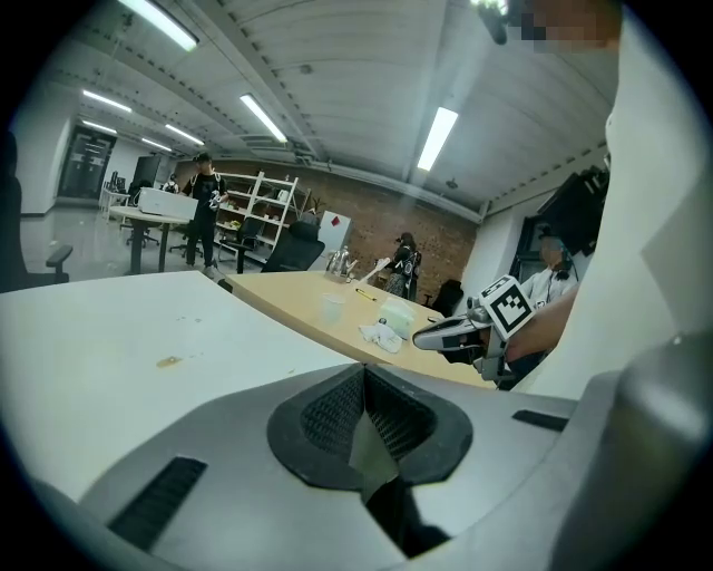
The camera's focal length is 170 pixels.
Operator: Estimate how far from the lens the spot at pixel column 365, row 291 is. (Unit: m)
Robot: Roughly 1.075 metres.
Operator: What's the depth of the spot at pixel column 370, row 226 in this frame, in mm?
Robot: Around 3494 millimetres.
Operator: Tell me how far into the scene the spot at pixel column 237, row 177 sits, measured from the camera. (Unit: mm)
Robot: About 3169 millimetres.
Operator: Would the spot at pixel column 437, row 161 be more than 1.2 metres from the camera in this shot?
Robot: yes
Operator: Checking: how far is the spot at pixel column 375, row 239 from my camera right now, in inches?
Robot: Depth: 138.0 inches.
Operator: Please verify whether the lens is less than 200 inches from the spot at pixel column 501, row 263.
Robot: yes
